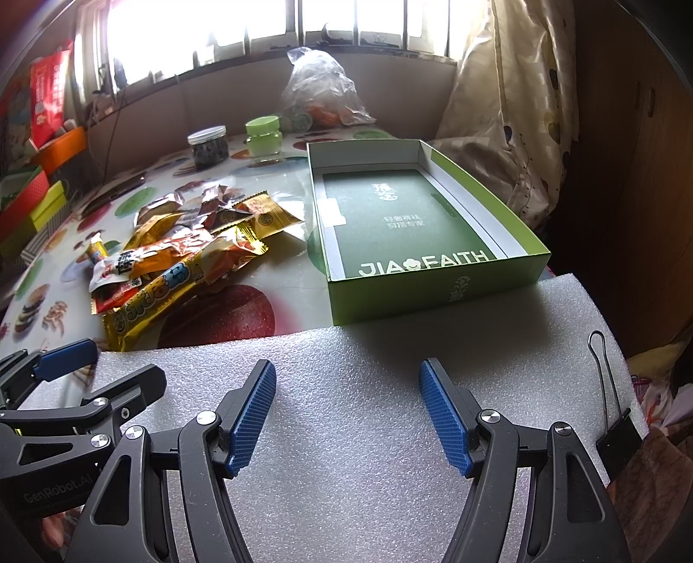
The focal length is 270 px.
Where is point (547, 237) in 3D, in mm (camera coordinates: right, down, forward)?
(594, -169, 608)

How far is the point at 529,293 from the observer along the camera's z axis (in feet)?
0.498

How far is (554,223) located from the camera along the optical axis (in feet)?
1.928

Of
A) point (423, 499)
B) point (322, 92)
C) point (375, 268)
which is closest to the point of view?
point (423, 499)

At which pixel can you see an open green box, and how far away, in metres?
[416,225], 0.215 metres

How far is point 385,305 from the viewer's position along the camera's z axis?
5.55 inches

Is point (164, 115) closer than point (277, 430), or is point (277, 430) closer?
point (277, 430)

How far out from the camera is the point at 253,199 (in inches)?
8.69

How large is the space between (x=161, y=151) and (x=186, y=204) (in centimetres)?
48.1

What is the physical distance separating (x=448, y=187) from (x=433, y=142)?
464 millimetres

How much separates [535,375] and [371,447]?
0.095 metres

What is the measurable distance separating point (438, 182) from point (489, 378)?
23.9cm

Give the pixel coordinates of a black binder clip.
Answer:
(615, 433)

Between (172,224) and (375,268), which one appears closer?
(375,268)

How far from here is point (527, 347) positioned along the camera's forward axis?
12.6cm

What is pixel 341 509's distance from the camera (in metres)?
0.080

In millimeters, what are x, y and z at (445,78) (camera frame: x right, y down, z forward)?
(291, -628, 543)

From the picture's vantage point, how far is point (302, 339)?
13.8 centimetres

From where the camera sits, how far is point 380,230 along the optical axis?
0.691 feet
